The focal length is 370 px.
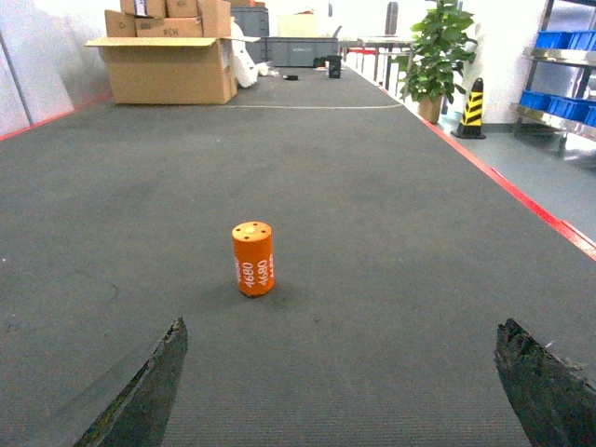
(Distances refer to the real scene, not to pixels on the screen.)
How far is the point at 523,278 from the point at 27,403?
54.6 cm

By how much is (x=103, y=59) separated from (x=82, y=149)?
0.651m

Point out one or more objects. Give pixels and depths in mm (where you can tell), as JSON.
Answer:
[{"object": "yellow-black cone", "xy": [471, 108]}, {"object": "orange cap", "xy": [252, 258], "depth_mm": 413}, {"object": "potted plant", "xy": [439, 50]}]

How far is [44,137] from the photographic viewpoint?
1085 mm

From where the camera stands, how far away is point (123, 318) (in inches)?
16.17

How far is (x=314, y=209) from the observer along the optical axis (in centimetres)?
65.8

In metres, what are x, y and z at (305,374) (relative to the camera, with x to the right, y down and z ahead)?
(0.002, 0.133, 0.344)

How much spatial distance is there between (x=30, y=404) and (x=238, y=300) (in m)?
0.209

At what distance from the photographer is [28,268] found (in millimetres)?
495

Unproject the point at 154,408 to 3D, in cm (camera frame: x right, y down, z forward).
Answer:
(-2.9, 3.5, 7.3)

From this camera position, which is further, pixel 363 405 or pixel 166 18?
pixel 166 18

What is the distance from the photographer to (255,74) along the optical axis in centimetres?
201.7

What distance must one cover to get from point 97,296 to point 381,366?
33.6 cm

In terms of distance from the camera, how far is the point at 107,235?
576 mm

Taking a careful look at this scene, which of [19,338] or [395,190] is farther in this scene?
[395,190]

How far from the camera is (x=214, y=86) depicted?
1.471 metres

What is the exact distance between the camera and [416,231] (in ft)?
1.910

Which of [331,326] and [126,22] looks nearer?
[331,326]
